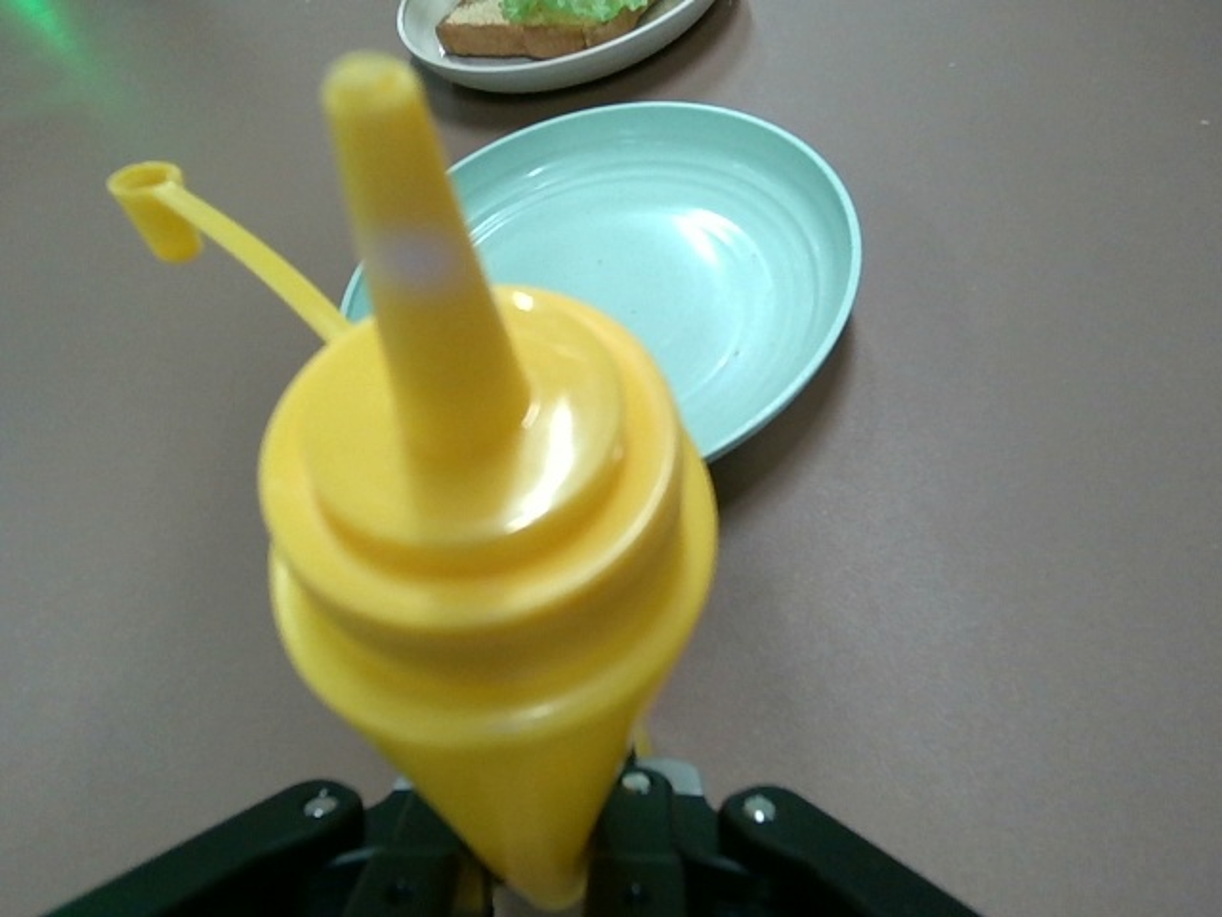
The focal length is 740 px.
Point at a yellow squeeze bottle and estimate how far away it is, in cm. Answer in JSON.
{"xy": [489, 514], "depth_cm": 6.1}
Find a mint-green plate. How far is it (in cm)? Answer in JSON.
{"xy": [694, 220], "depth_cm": 30.4}
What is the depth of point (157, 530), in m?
0.289
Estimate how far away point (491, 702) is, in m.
0.068
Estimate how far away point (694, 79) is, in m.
0.370
